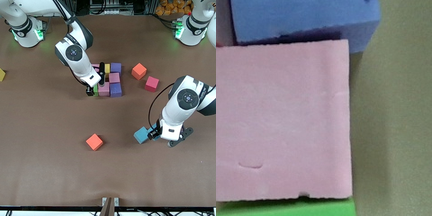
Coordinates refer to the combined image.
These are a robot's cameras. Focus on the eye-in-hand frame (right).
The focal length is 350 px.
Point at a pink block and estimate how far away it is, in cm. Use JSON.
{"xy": [278, 120], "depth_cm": 14.1}
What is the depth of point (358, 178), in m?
0.20
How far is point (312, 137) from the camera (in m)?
0.14
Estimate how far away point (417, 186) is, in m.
0.20
